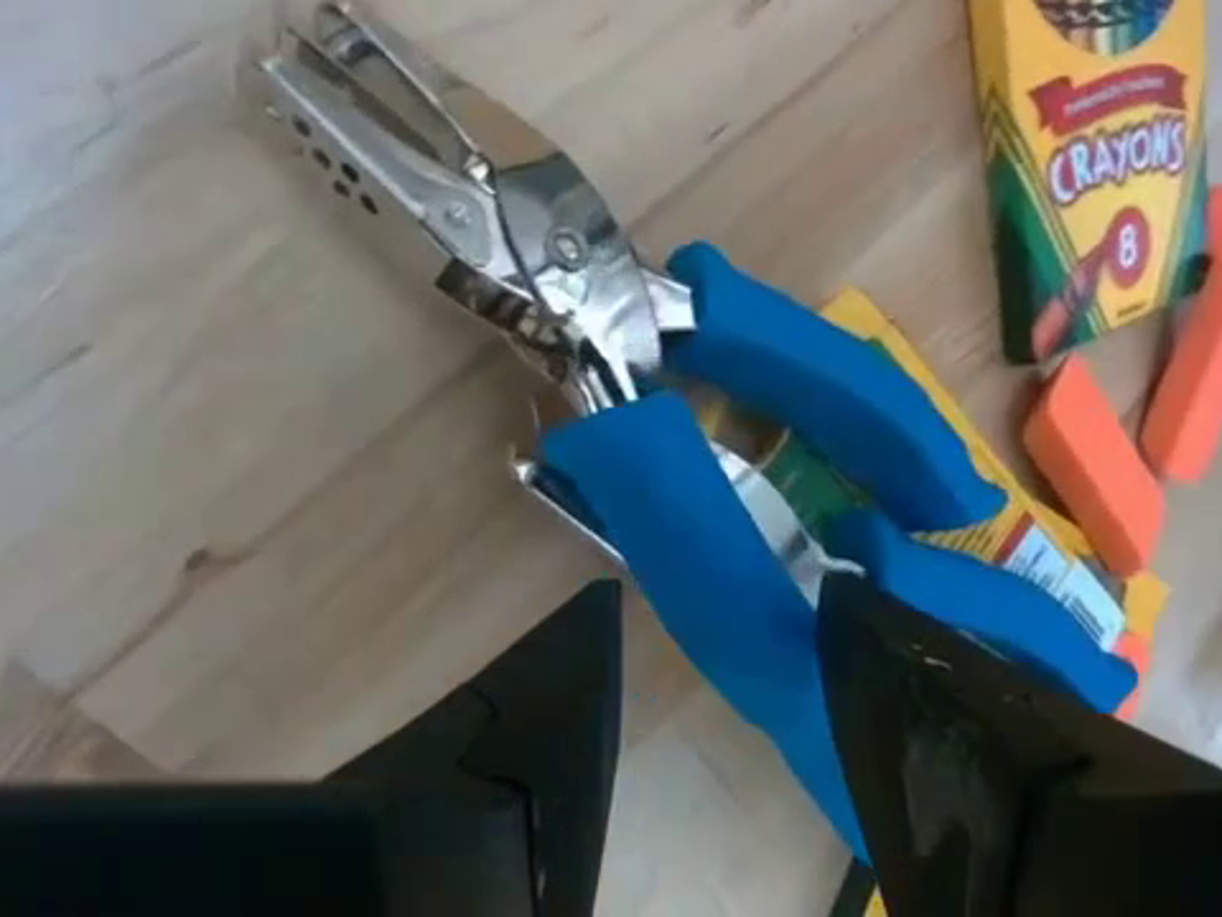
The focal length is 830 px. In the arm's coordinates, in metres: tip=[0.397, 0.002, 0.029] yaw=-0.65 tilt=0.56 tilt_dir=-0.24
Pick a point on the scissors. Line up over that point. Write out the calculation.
Scissors: at (675, 436)
Where the gripper would land: (708, 600)
Offset right in the picture ~ -0.004 m
Offset up in the picture ~ 0.022 m
Picture right, in the arm's axes = (cos(yaw), sin(yaw)) = (cos(-0.65), sin(-0.65)) = (0.796, -0.605)
Picture up, in the arm's axes = (-sin(yaw), cos(yaw)) = (0.605, 0.796)
Move = offset right * picture right + offset up * picture up = -0.004 * (0.796, -0.605) + 0.022 * (0.605, 0.796) = (0.010, 0.020) m
New position = tip + move = (0.397, 0.002) + (0.010, 0.020) = (0.407, 0.022) m
Distance to move = sqrt(0.010**2 + 0.020**2) = 0.022 m
Lined up to begin with (within 0.02 m)? 0.022 >= 0.02, so no
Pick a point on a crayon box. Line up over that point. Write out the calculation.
Crayon box: at (1098, 154)
Where the gripper would land: (708, 600)
Offset right in the picture ~ 0.116 m
Offset up in the picture ~ 0.077 m
Picture right, in the arm's axes = (cos(yaw), sin(yaw)) = (cos(-0.65), sin(-0.65)) = (0.796, -0.605)
Picture up, in the arm's axes = (-sin(yaw), cos(yaw)) = (0.605, 0.796)
Move = offset right * picture right + offset up * picture up = 0.116 * (0.796, -0.605) + 0.077 * (0.605, 0.796) = (0.139, -0.009) m
New position = tip + move = (0.397, 0.002) + (0.139, -0.009) = (0.536, -0.007) m
Distance to move = sqrt(0.139**2 + (-0.009)**2) = 0.139 m
Lined up to begin with (within 0.02 m)? 0.139 >= 0.02, so no
